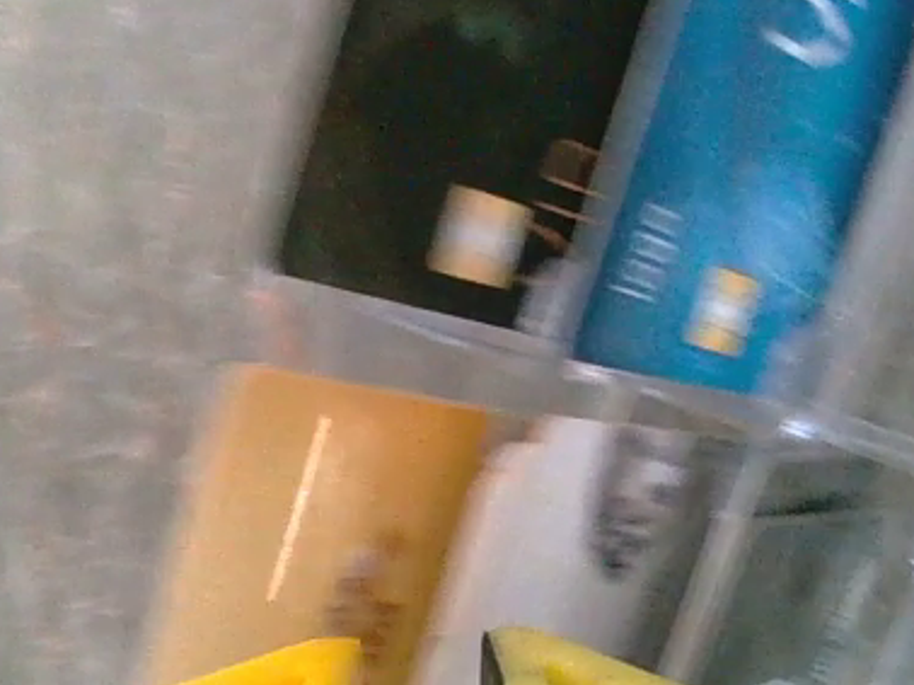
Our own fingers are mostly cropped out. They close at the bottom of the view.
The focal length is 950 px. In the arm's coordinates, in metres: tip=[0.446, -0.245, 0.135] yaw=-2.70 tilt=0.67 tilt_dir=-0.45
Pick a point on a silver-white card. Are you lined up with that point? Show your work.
Silver-white card: at (579, 548)
Going straight down, the gripper lands at: (501, 622)
Offset right in the image ≈ 0.007 m
Offset up in the image ≈ 0.008 m
Image right, in the arm's axes = (cos(yaw), sin(yaw)) = (cos(-2.70), sin(-2.70)) = (-0.904, -0.427)
Image up, in the arm's axes = (-sin(yaw), cos(yaw)) = (0.427, -0.904)
Move = offset right × image right + offset up × image up = 0.007 × (-0.904, -0.427) + 0.008 × (0.427, -0.904) = (-0.003, -0.010) m
Target = tip + move = (0.446, -0.245) + (-0.003, -0.010) = (0.443, -0.255) m
Length of the move = √((-0.003)² + (-0.010)²) = 0.010 m
Lined up (within 0.02 m)? 0.010 < 0.02, so yes
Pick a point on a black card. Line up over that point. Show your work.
Black card: at (482, 15)
Going straight down, the gripper lands at: (501, 622)
Offset right in the image ≈ 0.003 m
Offset up in the image ≈ 0.072 m
Image right, in the arm's axes = (cos(yaw), sin(yaw)) = (cos(-2.70), sin(-2.70)) = (-0.904, -0.427)
Image up, in the arm's axes = (-sin(yaw), cos(yaw)) = (0.427, -0.904)
Move = offset right × image right + offset up × image up = 0.003 × (-0.904, -0.427) + 0.072 × (0.427, -0.904) = (0.028, -0.066) m
Target = tip + move = (0.446, -0.245) + (0.028, -0.066) = (0.474, -0.311) m
Length of the move = √(0.028² + (-0.066)²) = 0.072 m
Lined up to begin with (within 0.02 m)? 0.072 ≥ 0.02, so no
